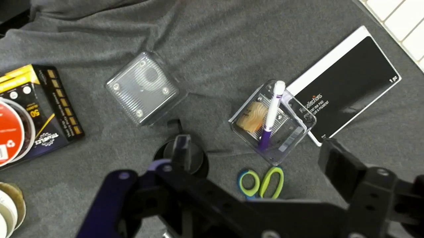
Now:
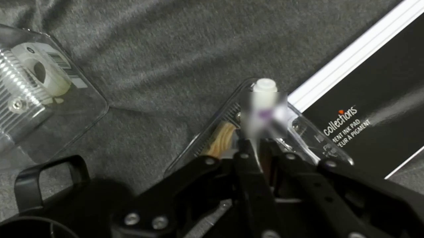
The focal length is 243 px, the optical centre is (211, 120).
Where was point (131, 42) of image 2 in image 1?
[201, 57]
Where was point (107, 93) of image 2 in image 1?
[187, 85]
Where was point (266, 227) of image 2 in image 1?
on the gripper
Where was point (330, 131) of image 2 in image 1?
[307, 106]
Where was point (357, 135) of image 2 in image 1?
[322, 108]
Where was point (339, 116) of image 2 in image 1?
[312, 99]
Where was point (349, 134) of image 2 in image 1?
[317, 108]
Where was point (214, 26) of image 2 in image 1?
[247, 49]
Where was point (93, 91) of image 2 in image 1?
[180, 84]
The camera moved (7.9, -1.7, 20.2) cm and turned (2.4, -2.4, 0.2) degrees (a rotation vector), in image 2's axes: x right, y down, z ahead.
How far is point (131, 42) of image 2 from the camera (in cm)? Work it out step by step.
Match in image 1: (201, 57)
Lens distortion: small
Without the rotation = (201, 57) rotated by (-2.4, 2.4, -0.2) degrees = (211, 68)
Disparity in x = 211 - 131 = 80 px
Pixels from centre = 211 - 211 = 0 px
Depth = (focal length × move right - pixels from centre × move ahead) / disparity = (243 × 7.9 - 0 × 20.2) / 80 = (1919.7 - 0) / 80 = 1919.7 / 80 = 24.0 cm
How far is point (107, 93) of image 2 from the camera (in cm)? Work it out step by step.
Match in image 1: (187, 85)
Lens distortion: small
Without the rotation = (187, 85) rotated by (-2.4, 2.4, -0.2) degrees = (197, 95)
Disparity in x = 197 - 107 = 90 px
Pixels from centre = 197 - 211 = -14 px
Depth = (focal length × move right - pixels from centre × move ahead) / disparity = (243 × 7.9 - (-14) × 20.2) / 90 = (1919.7 - (-282.8)) / 90 = 2202.5 / 90 = 24.5 cm
